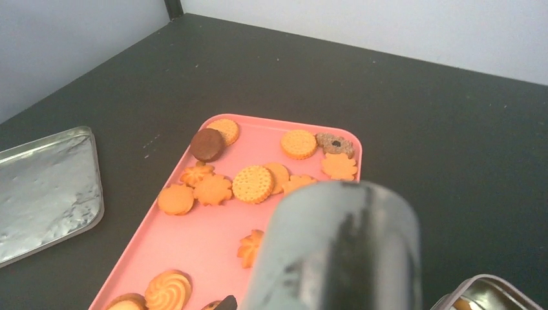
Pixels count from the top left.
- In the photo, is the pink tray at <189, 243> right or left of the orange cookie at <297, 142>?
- Left.
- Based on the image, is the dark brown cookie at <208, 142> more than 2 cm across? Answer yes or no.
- Yes.
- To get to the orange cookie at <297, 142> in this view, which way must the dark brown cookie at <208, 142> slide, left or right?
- Right.
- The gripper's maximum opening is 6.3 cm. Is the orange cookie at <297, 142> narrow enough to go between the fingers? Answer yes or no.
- Yes.
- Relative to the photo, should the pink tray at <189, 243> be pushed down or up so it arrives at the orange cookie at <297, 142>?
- Up.
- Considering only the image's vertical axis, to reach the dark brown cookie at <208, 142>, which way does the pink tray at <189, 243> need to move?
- Up.
